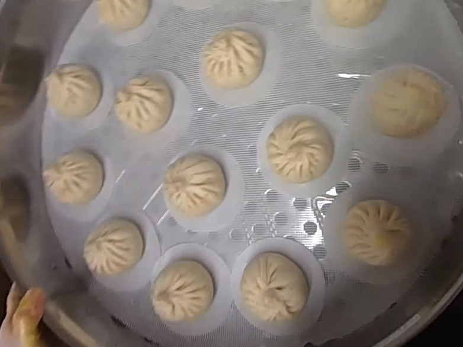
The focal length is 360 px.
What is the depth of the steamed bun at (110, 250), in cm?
39.9
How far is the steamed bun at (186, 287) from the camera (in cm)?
37.4
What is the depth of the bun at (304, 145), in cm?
34.0
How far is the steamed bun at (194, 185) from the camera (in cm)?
38.0
